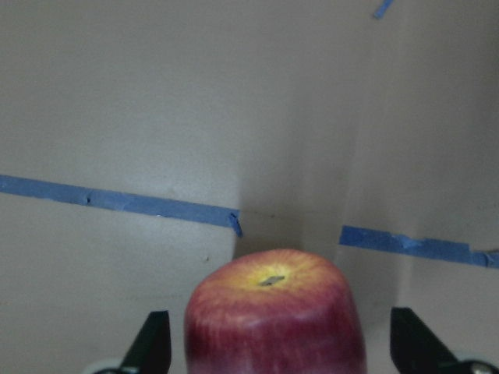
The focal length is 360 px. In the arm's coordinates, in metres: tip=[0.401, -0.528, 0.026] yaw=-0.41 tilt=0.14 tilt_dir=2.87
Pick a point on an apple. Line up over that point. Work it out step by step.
Apple: pixel (274, 312)
Where the gripper would land: (281, 292)
Gap right in the image ≈ 0.001 m
Gap up in the image ≈ 0.019 m, after correcting for the viewing angle (in raw pixels, the point is below the landing spot)
Image right, in the arm's axes = (cos(yaw), sin(yaw)) = (cos(-0.41), sin(-0.41)) = (0.917, -0.399)
Image up, in the arm's axes = (-sin(yaw), cos(yaw)) = (0.399, 0.917)
Move = gap right × image right + gap up × image up = 0.001 × (0.917, -0.399) + 0.019 × (0.399, 0.917) = (0.008, 0.017) m
Target = tip + move = (0.401, -0.528) + (0.008, 0.017) = (0.409, -0.511) m
Distance to move = √(0.008² + 0.017²) = 0.019 m
Already lined up (within 0.02 m)? 0.019 < 0.02, so yes
